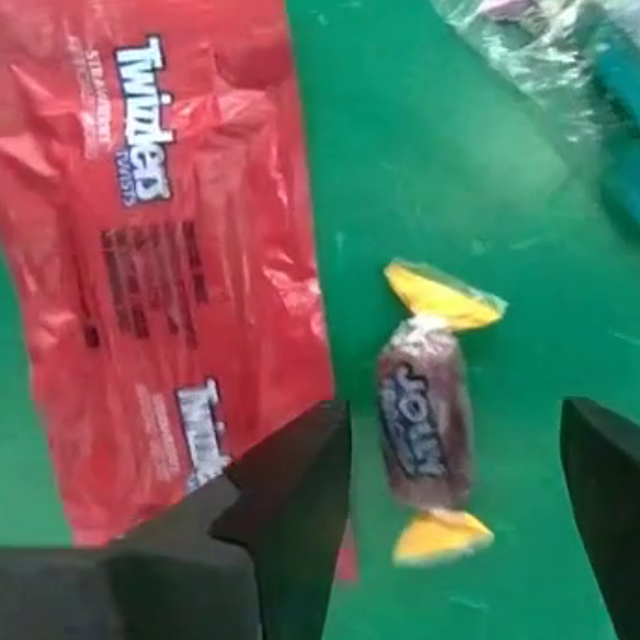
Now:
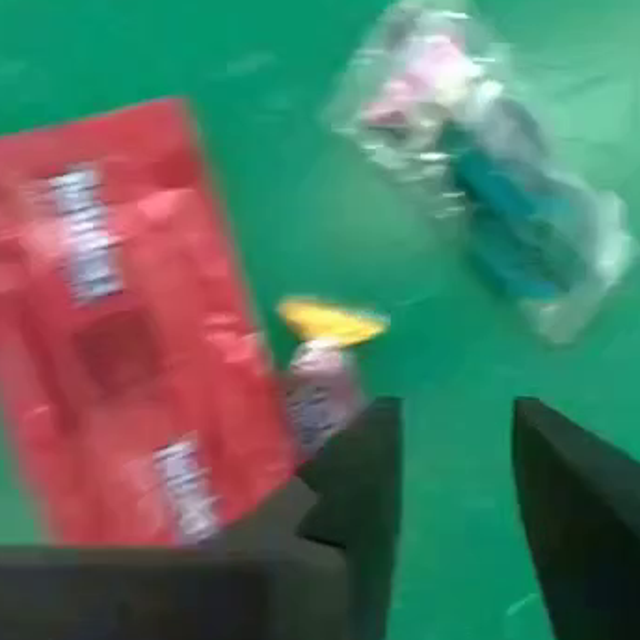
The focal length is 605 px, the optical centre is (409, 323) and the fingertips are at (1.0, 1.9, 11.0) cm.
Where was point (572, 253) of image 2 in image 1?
out of view
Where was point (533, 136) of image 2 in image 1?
out of view
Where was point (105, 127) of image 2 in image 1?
out of view
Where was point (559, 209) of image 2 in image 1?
out of view
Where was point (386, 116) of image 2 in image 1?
[513, 5]
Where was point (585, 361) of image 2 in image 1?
out of view
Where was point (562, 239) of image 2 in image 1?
out of view
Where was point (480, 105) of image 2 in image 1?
out of view
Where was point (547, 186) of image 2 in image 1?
out of view
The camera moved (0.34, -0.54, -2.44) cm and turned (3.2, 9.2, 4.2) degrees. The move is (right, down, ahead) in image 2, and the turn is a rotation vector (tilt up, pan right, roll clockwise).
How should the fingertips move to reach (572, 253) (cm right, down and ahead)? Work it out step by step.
In image 1: out of view, so can't triangulate
Depth ~ 14.3 cm
Right of the camera = (x - centre x) * depth / focal length = (572 - 409) * 14.3 / 605 = 3.9 cm
Down from the camera = (y - centre y) * depth / focal length = (253 - 323) * 14.3 / 605 = -1.7 cm
From the fingertips = (right, down, depth) - fingertips = (3.9, -1.7, 14.3) - (1.0, 1.9, 11.0) = (2.9, -3.6, 3.3) cm
Between the fingers? no
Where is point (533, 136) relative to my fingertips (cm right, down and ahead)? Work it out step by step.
In image 1: out of view, so can't triangulate
Depth ~ 13.6 cm
Right of the camera = (x - centre x) * depth / focal length = (533 - 409) * 13.6 / 605 = 2.8 cm
Down from the camera = (y - centre y) * depth / focal length = (136 - 323) * 13.6 / 605 = -4.2 cm
From the fingertips = (right, down, depth) - fingertips = (2.8, -4.2, 13.6) - (1.0, 1.9, 11.0) = (1.8, -6.1, 2.6) cm
Between the fingers? no
